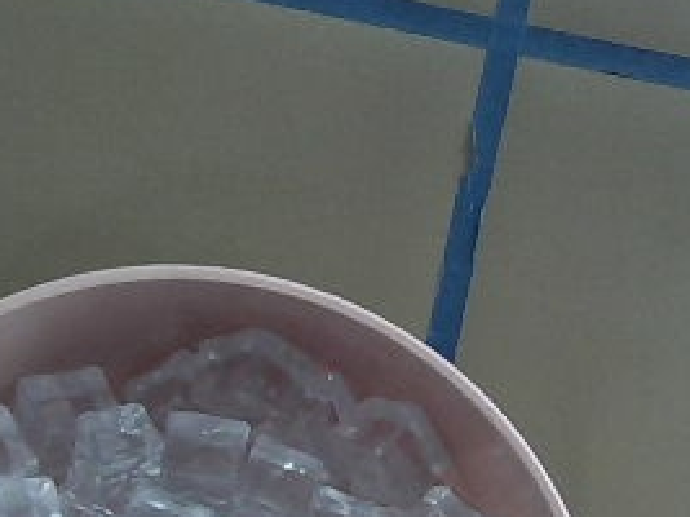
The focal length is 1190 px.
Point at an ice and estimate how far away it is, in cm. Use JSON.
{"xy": [50, 404], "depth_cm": 32.2}
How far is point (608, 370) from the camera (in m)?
0.38
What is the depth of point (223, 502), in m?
0.32
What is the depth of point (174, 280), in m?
0.28
